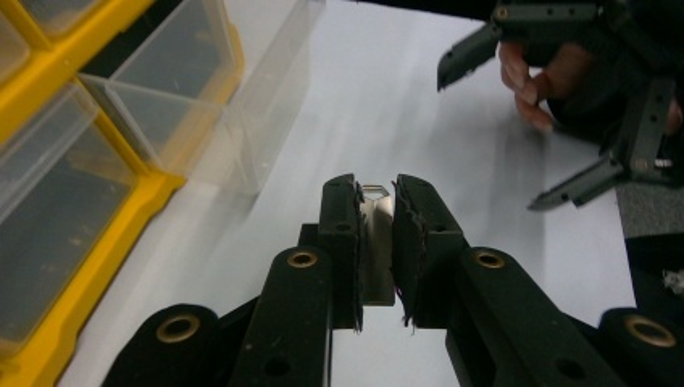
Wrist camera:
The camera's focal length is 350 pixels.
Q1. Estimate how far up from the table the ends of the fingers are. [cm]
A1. Roughly 11.9 cm

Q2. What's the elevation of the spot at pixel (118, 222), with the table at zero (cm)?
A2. Roughly 2.5 cm

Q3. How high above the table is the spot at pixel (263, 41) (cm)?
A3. Roughly 4.7 cm

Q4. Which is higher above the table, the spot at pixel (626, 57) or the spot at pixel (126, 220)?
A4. The spot at pixel (626, 57)

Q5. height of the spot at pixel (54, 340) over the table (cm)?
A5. Roughly 2.4 cm

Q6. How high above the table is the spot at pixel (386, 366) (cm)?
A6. Roughly 0.0 cm

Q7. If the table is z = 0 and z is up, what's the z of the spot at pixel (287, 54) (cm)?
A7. Roughly 9.7 cm

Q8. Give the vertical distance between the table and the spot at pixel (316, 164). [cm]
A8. Roughly 0.0 cm

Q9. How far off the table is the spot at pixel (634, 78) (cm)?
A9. Roughly 10.4 cm

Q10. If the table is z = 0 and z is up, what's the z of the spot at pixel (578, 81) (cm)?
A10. Roughly 5.9 cm

